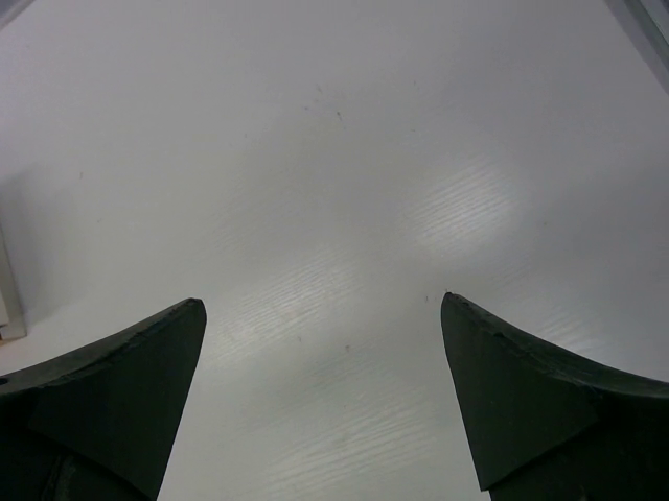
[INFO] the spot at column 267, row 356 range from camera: 34.6cm
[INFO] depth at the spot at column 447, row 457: 31.0cm
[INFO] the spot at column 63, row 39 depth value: 40.4cm
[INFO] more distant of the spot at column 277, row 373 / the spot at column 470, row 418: The spot at column 277, row 373
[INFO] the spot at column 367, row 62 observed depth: 33.0cm
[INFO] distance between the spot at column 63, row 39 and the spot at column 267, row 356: 37.1cm
